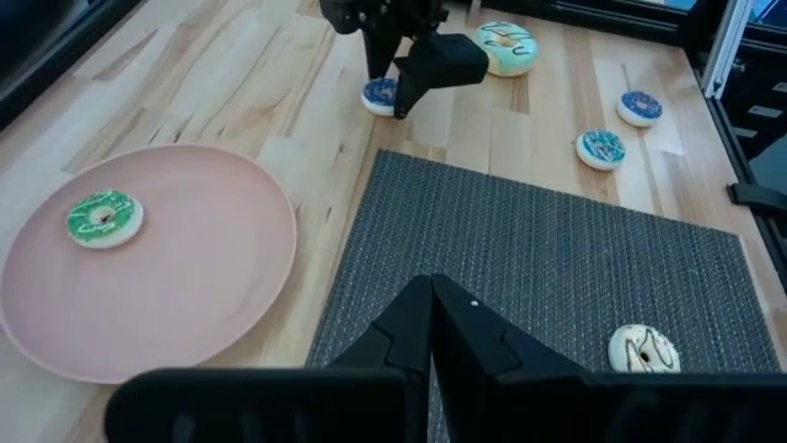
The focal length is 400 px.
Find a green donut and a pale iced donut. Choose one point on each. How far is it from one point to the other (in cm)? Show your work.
Green donut: at (100, 215), depth ~ 29.6 cm
Pale iced donut: at (643, 352), depth ~ 28.7 cm
Difference in the image plane ~ 41.5 cm
Depth difference = 29.6 - 28.7 = 0.9 cm
Distance = sqrt(difference in the image plane**2 + depth difference**2) = sqrt(41.5**2 + 0.9**2) = 41.5 cm
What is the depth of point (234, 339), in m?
0.257
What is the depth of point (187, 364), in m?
0.252
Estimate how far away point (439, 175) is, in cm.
38.4
